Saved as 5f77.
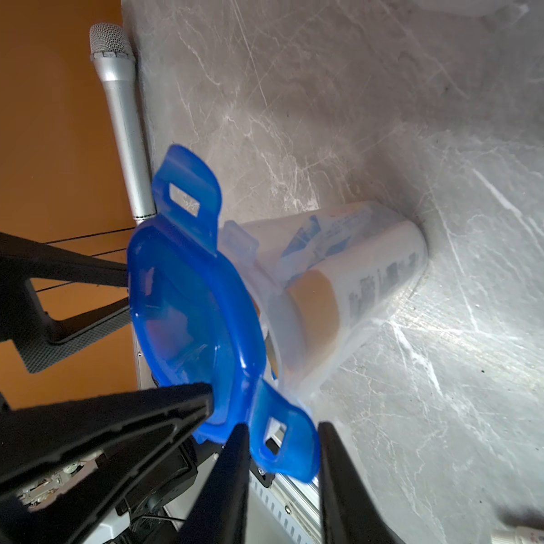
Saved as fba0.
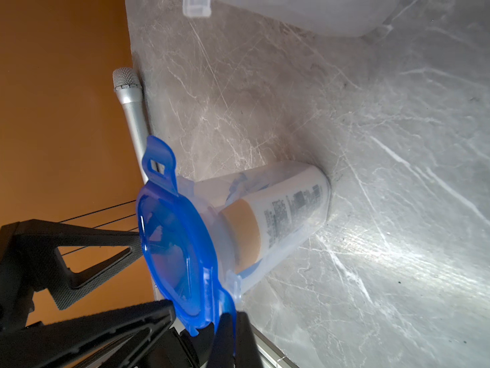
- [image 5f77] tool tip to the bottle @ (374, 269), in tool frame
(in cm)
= 4 to the right, 2 up and 7 forward
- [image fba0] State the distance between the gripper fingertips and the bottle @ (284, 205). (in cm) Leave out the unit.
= 9
